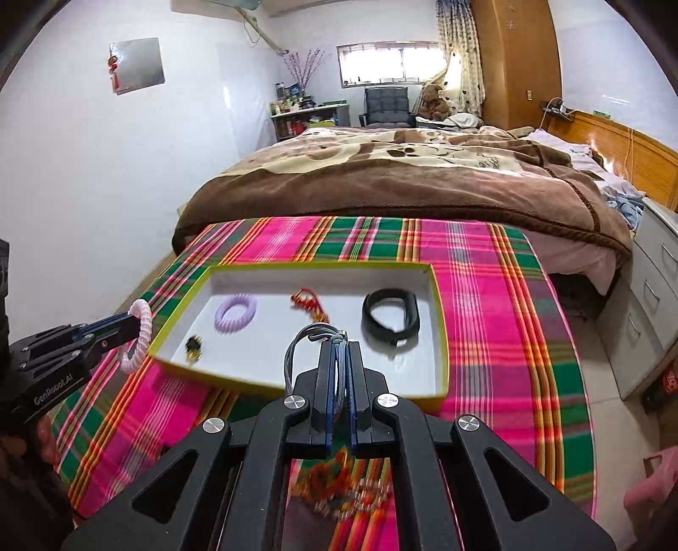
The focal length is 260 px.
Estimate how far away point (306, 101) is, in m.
2.252
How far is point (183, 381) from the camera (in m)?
0.221
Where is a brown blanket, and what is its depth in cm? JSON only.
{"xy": [413, 173], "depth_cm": 75.4}
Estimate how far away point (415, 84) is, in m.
2.044
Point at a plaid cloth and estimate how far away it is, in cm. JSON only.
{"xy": [514, 364], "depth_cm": 18.9}
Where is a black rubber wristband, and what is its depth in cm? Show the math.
Pixel: (382, 333)
Endpoints: (363, 321), (418, 312)
Size in pixels = sqrt((418 - 363)^2 + (321 - 312)^2) = 56 px
Physical size ≈ 5.1 cm
Depth = focal length * physical size / size in pixels = 260 * 5.1 / 56 = 23.7 cm
